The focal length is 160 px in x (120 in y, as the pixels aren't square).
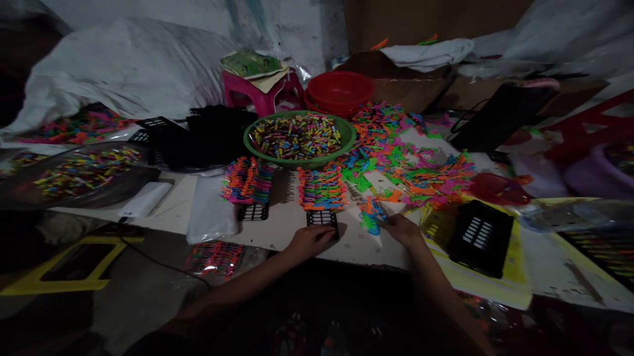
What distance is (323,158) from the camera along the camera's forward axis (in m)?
0.456

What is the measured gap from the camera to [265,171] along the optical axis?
45.1 cm

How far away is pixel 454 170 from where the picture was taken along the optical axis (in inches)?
19.56

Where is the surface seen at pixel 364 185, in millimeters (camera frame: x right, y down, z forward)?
(177, 33, 509)

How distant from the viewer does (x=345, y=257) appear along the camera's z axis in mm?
380

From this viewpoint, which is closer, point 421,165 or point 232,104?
point 421,165

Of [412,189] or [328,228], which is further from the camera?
[412,189]

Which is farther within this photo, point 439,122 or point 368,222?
point 439,122

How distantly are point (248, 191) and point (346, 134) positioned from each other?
40.6 centimetres

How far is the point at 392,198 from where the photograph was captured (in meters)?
0.480

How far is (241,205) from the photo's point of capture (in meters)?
0.469

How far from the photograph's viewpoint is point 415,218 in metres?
0.442

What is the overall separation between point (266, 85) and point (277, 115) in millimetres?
124

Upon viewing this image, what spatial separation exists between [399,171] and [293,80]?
624mm

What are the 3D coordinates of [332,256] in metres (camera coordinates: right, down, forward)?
(0.054, 0.252, 0.381)

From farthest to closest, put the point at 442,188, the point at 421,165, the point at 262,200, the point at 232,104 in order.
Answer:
the point at 232,104
the point at 421,165
the point at 442,188
the point at 262,200

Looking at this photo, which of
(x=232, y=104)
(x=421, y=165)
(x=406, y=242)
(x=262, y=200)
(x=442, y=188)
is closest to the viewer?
(x=406, y=242)

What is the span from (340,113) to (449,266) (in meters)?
0.682

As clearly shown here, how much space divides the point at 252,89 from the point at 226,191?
524mm

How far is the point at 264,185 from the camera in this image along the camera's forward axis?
0.417 m

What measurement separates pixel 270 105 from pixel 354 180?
50.1 cm

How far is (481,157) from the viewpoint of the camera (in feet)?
1.967

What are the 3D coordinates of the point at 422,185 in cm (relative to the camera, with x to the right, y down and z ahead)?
(34.9, 3.0, 48.6)
